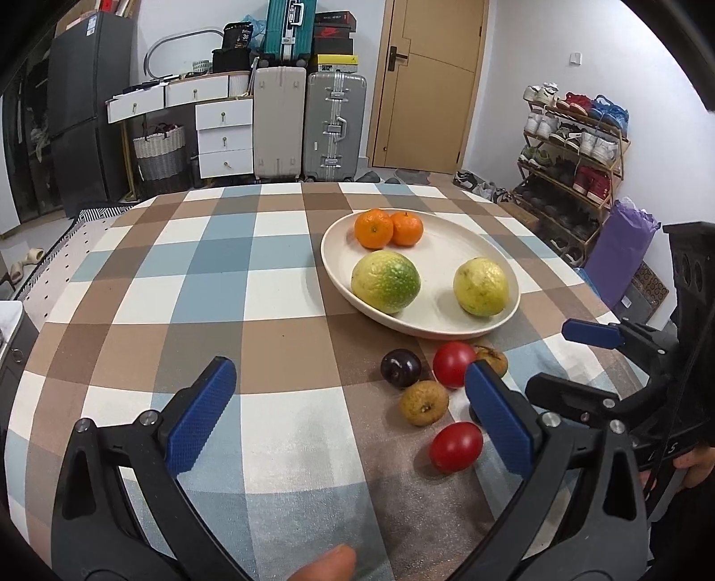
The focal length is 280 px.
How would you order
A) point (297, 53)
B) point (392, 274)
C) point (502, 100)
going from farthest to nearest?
point (502, 100) → point (297, 53) → point (392, 274)

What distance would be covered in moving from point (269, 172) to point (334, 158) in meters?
0.469

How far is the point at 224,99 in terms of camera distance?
140.1cm

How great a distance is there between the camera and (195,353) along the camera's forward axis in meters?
0.208

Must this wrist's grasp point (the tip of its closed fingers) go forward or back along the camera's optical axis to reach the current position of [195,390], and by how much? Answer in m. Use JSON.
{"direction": "back", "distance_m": 0.054}

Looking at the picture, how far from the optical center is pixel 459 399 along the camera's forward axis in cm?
20.1

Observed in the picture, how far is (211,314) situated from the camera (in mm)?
246

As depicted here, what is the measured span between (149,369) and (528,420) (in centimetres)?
26.1

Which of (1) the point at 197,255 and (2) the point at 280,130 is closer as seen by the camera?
(1) the point at 197,255

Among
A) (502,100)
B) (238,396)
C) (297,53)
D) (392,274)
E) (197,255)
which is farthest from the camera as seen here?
(502,100)

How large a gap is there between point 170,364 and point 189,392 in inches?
6.30

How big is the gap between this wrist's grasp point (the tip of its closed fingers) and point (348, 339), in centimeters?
11.5

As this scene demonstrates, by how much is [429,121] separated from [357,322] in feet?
8.762

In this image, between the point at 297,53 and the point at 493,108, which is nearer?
the point at 297,53

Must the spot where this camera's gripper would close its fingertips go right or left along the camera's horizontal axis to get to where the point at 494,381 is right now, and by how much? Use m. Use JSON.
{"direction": "right", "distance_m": 0.055}

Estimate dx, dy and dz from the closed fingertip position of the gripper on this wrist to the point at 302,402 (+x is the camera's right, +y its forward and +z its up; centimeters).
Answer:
(-3.5, 6.0, -5.7)

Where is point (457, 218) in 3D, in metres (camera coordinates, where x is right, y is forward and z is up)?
(0.204, 0.485, 0.118)

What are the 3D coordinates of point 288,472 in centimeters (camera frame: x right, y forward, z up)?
(-4.0, 14.6, -12.6)

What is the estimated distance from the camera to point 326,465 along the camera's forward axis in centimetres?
15.3

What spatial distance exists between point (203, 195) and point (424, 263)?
0.424 metres

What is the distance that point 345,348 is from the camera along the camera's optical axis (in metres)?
0.236

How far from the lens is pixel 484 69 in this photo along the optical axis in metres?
1.927

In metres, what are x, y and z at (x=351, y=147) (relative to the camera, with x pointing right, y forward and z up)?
(0.008, 1.723, 0.906)

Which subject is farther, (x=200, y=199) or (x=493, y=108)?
(x=493, y=108)

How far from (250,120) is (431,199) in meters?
1.584

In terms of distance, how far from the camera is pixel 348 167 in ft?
5.960

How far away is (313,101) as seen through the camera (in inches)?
58.65
